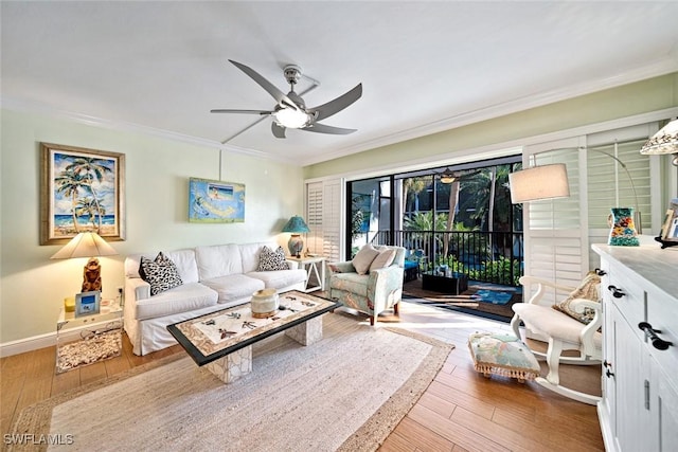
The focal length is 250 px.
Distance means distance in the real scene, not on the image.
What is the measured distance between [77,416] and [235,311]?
1107 millimetres

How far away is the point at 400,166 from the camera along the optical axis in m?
3.69

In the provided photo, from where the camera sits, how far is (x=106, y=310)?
2508mm

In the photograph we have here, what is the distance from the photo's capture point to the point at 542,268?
8.36ft

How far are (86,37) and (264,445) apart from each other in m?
2.84

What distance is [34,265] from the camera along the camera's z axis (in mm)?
2582

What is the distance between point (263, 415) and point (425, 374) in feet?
4.22

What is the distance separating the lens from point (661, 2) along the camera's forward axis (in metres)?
1.46

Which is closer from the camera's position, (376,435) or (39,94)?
(376,435)

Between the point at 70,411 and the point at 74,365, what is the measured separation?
0.78 m

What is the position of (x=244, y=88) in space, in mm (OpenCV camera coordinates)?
(-886, -1287, 2322)

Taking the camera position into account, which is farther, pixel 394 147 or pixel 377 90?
pixel 394 147

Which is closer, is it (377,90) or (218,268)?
(377,90)

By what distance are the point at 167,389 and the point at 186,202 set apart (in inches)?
99.9

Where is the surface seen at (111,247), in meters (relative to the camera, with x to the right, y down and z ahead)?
(-2.56, 0.24, 2.80)

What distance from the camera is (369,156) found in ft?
13.5

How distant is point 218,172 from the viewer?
395 centimetres

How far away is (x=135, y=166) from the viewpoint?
316cm

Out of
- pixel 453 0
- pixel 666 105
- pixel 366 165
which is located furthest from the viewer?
pixel 366 165

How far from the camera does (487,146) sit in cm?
288

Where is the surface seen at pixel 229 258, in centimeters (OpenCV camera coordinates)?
(-166, 50, 376)

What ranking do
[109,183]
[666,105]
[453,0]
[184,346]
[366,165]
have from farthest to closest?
[366,165]
[109,183]
[666,105]
[184,346]
[453,0]

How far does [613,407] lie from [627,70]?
8.42 feet
